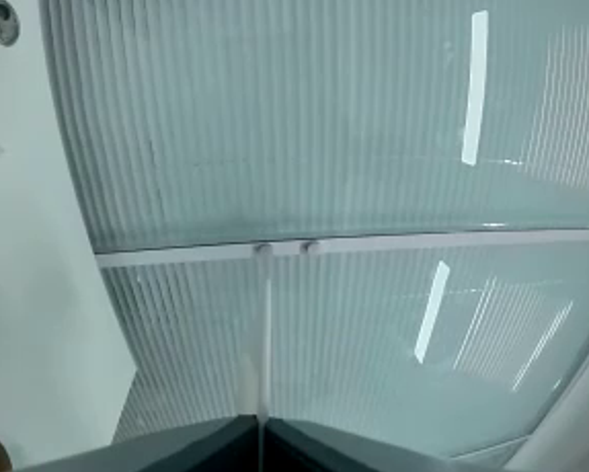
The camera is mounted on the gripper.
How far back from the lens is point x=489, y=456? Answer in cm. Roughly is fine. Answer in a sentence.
Relative to the camera, point x=489, y=456 sits at a depth of 123 cm.
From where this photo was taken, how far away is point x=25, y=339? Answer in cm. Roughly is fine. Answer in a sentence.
From the lens, point x=25, y=339 is about 30 cm away.
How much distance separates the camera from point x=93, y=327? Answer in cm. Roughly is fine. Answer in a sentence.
From the viewpoint of this photo, point x=93, y=327 is 47 cm away.
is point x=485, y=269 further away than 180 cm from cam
no
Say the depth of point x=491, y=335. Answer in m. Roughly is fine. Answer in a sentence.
The distance between the lens and point x=491, y=335 is 0.86 m.
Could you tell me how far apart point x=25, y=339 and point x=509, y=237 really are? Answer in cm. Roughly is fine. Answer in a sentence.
The distance separating point x=25, y=339 and point x=509, y=237 is roughly 97 cm.
